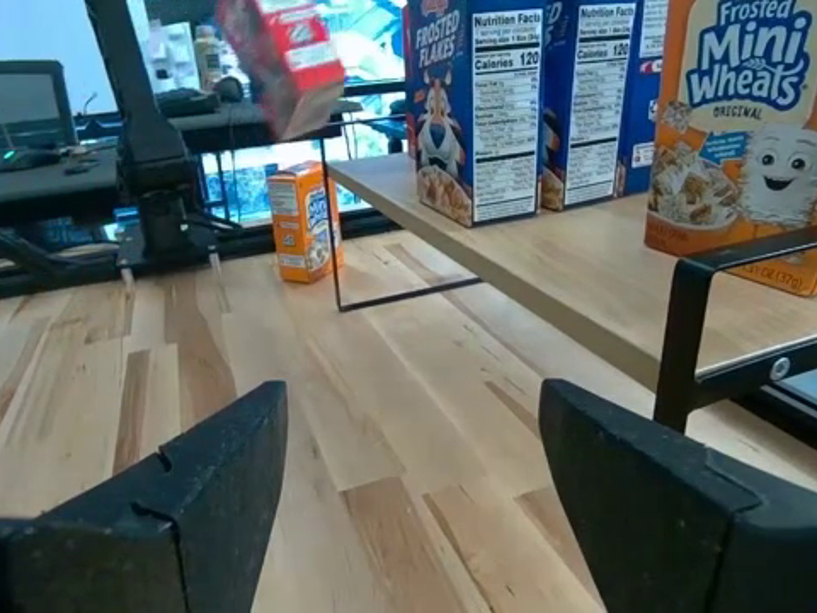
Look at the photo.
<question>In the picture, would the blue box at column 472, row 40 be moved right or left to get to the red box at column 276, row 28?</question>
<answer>left</answer>
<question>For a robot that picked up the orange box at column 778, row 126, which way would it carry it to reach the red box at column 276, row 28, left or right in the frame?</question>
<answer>left</answer>
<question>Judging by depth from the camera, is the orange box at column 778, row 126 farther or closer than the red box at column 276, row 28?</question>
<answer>closer</answer>
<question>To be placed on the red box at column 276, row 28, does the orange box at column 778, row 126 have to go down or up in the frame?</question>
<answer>up</answer>
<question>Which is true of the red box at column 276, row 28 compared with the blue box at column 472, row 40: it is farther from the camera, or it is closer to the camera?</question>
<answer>farther</answer>
